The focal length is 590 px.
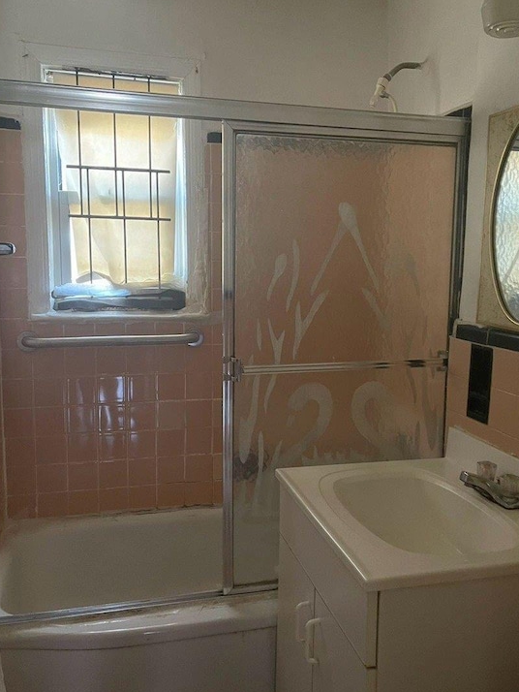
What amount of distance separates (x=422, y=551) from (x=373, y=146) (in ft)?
3.88

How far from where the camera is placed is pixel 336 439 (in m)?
1.91

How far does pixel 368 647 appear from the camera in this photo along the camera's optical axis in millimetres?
1166

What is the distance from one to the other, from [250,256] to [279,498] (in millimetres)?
752

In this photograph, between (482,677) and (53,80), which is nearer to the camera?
(482,677)

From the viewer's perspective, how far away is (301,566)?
153 cm

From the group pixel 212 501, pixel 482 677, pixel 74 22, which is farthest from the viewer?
pixel 212 501

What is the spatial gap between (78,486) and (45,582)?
0.38 m

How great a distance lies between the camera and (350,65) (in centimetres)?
250

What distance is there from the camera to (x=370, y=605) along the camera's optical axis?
45.4 inches

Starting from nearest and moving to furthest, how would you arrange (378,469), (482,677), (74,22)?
(482,677), (378,469), (74,22)

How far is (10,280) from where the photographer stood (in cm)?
231

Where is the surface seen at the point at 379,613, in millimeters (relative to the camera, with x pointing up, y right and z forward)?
(-519, 233, 1153)

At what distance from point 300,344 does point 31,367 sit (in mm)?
1175

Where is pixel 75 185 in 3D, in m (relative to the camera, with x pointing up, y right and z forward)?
(0.65, -0.75, 2.40)

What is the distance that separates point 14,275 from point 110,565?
122 centimetres

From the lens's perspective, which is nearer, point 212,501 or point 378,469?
point 378,469

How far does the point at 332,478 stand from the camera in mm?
1650

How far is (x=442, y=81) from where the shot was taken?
2.06 meters

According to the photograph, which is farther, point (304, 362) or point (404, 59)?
point (404, 59)

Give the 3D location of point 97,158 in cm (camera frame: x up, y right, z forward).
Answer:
(77, -66, 241)

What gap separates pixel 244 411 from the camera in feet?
5.93

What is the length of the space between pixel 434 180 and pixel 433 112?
435mm
